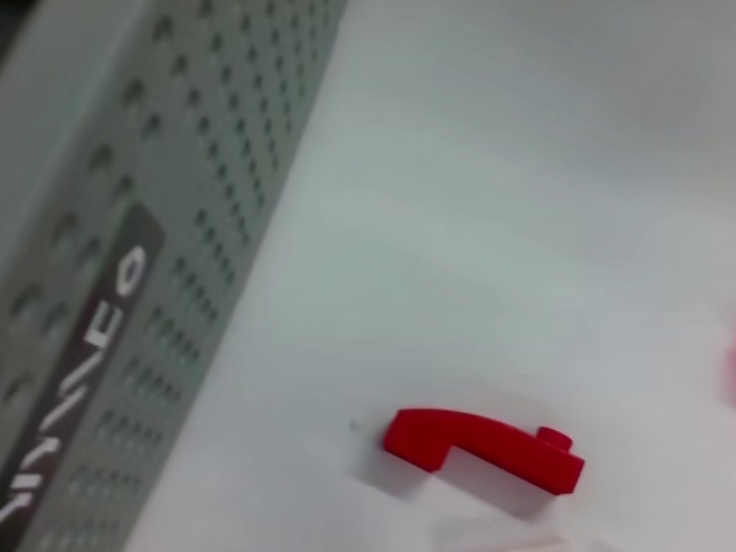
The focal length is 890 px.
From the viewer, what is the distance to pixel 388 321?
24.7 centimetres

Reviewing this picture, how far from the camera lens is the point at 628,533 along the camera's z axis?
0.767 ft

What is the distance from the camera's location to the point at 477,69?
0.27 m

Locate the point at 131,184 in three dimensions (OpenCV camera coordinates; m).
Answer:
(-0.035, -0.014, 0.130)

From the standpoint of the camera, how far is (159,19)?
0.12 metres

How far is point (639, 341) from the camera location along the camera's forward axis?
0.812ft

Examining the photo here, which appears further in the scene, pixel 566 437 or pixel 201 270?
pixel 566 437

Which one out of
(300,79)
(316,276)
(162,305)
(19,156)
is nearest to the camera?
(19,156)

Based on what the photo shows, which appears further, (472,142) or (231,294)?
(472,142)

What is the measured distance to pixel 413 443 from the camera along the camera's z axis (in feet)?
0.73

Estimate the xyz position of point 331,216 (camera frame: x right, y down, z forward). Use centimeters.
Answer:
(-1.0, -1.7, 25.5)

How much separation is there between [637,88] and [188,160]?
0.540ft

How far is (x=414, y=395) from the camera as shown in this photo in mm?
242

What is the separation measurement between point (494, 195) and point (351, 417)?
7.6 cm

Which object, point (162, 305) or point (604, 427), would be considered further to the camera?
point (604, 427)

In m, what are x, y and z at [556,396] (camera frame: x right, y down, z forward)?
(0.051, 0.033, 0.243)

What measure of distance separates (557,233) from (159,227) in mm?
139

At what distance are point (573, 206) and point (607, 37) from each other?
0.06 m

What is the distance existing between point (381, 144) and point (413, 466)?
93 mm

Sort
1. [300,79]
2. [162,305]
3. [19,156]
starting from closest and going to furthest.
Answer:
[19,156], [162,305], [300,79]

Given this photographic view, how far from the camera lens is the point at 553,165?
0.856 feet

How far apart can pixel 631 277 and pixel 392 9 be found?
107 mm

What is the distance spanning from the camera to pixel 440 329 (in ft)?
0.81
